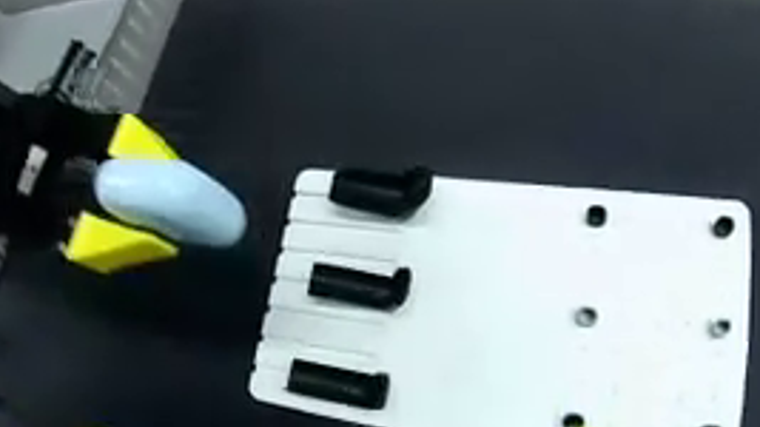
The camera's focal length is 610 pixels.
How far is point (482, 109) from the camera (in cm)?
39.1
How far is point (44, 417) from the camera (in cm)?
41.6
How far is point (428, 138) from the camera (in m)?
0.396
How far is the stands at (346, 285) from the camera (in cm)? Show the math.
Physical size ≈ 5.9 cm
Endpoints: (308, 283), (407, 290)
Size in pixels = sqrt((407 - 308)^2 + (290 - 283)^2) = 99 px
Depth = focal length * physical size / size in pixels = 610 * 5.9 / 99 = 36.4 cm
